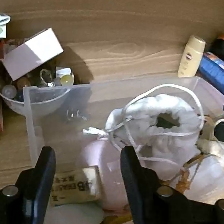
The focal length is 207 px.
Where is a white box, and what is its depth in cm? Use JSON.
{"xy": [32, 52], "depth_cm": 23.4}
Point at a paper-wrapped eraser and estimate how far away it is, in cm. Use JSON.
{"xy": [77, 186], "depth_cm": 13.3}
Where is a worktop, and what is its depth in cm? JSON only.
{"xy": [123, 44], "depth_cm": 36.1}
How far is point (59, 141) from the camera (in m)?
0.260
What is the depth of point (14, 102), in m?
0.233
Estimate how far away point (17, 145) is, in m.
0.247
